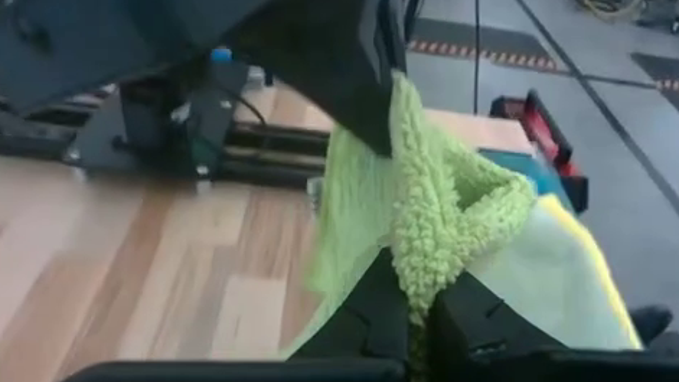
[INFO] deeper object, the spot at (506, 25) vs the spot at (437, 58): the spot at (506, 25)
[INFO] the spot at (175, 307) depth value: 343 mm
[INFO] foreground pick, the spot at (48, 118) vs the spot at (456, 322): the spot at (456, 322)
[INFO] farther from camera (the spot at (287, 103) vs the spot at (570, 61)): the spot at (570, 61)
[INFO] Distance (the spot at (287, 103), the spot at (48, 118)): 241 mm
